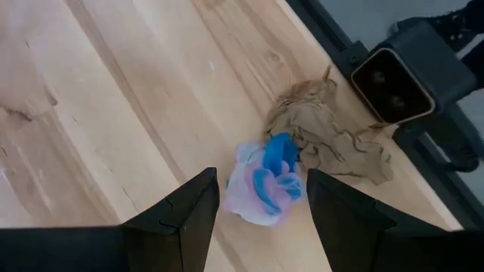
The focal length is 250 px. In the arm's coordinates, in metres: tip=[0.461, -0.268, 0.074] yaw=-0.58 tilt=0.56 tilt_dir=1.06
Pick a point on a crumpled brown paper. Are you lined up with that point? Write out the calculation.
Crumpled brown paper: pixel (325, 136)
Going straight down, the gripper lands at: (265, 182)
Gap right in the image ≈ 0.035 m
Gap up in the image ≈ 0.025 m
Image right, in the arm's axes = (cos(yaw), sin(yaw)) = (cos(-0.58), sin(-0.58)) = (0.836, -0.548)
Image up, in the arm's axes = (-sin(yaw), cos(yaw)) = (0.548, 0.836)
Move = gap right × image right + gap up × image up = 0.035 × (0.836, -0.548) + 0.025 × (0.548, 0.836) = (0.043, 0.002) m
Goal = tip + move = (0.461, -0.268) + (0.043, 0.002) = (0.504, -0.266) m
Distance to move = √(0.043² + 0.002²) = 0.043 m
Lined up (within 0.02 m)? 0.043 ≥ 0.02, so no
